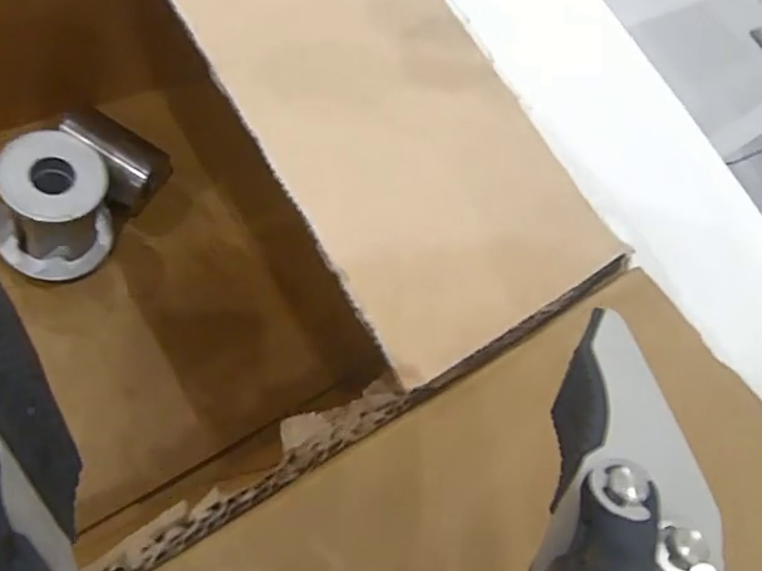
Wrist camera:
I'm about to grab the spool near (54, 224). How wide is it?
About 4.4cm.
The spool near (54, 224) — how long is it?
around 7.4cm
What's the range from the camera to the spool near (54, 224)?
Its depth is about 26.2cm.
